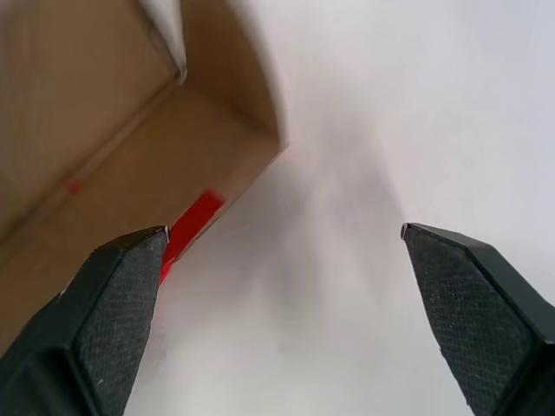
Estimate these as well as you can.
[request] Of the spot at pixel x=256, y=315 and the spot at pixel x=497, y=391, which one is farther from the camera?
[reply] the spot at pixel x=256, y=315
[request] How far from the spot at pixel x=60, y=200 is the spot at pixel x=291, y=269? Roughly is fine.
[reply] 10 cm
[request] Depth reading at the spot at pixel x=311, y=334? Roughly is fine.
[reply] 12 cm
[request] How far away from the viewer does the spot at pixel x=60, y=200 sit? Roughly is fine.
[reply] 14 cm
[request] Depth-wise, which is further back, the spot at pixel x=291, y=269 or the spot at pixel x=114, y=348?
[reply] the spot at pixel x=291, y=269
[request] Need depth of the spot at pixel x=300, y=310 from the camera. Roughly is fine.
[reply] 13 cm
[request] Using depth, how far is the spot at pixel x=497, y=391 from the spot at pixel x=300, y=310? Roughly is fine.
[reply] 7 cm
